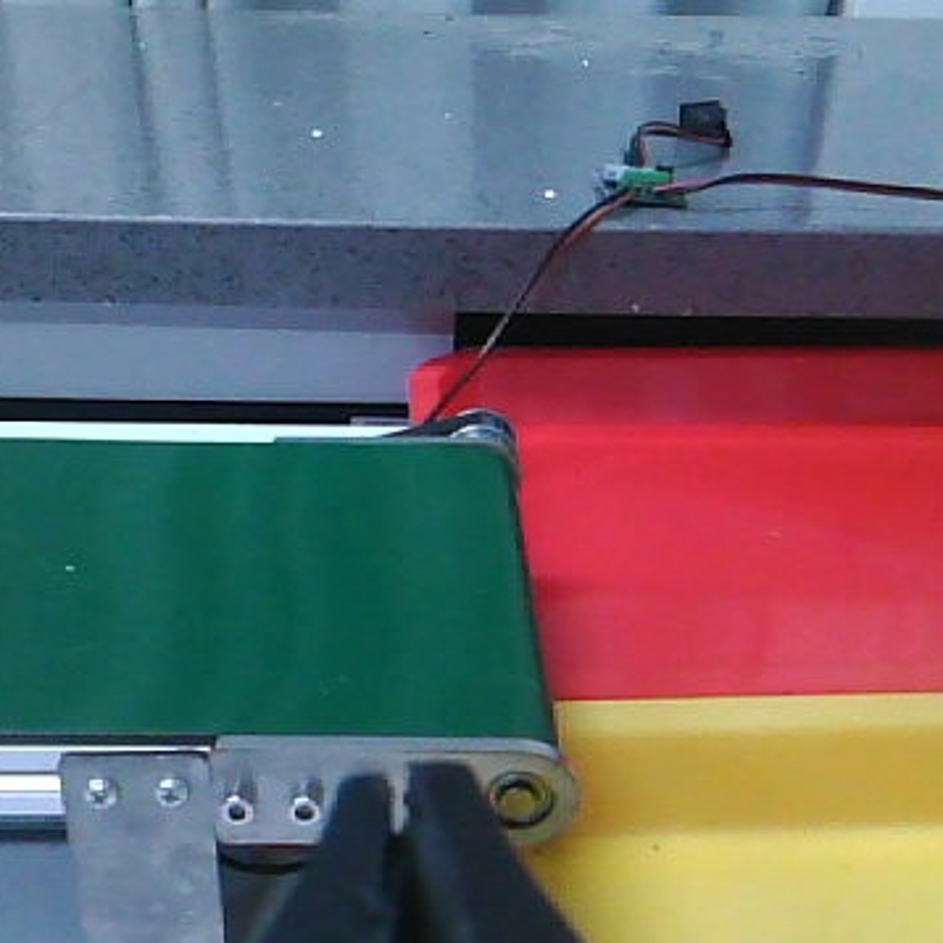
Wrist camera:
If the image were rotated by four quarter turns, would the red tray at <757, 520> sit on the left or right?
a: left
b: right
b: right

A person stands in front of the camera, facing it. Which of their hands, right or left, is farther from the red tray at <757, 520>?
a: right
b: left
a: right

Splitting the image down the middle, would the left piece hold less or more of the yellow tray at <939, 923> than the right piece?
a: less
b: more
a: less

